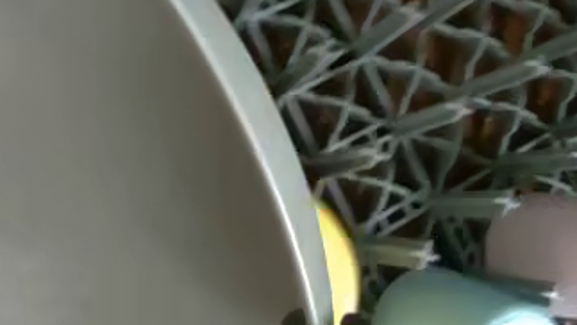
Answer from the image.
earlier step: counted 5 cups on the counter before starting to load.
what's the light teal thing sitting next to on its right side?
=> it's next to a pale pinkish object.
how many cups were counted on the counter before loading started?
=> 5 cups were counted on the counter.
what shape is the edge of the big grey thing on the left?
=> its edge is a smooth curve, like part of a circle.
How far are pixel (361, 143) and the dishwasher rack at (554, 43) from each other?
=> roughly 13.8cm
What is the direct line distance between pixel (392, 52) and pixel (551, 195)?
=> roughly 12.8cm
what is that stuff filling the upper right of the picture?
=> it's a grey plastic rack with a lattice base and upright prongs, like a dishwasher rack.
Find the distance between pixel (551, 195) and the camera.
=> roughly 33.3cm
